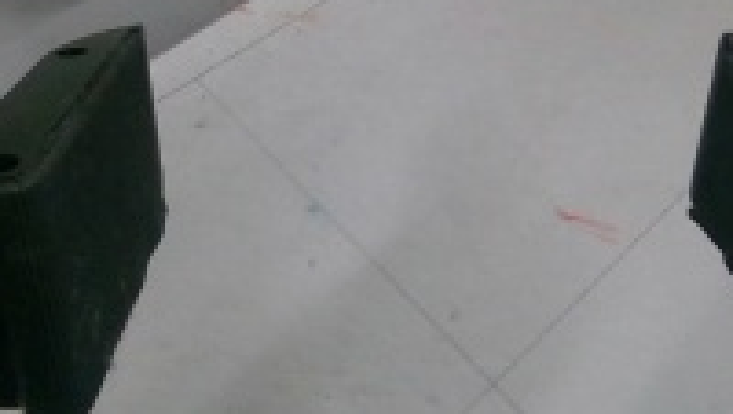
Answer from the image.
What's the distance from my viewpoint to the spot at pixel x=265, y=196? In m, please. 0.167
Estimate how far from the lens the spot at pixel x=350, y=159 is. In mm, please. 174
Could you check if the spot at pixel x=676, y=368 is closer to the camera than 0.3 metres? Yes
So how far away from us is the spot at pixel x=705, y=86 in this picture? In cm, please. 19.2
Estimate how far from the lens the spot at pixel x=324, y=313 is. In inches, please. 6.1
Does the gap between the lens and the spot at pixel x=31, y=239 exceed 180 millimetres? No
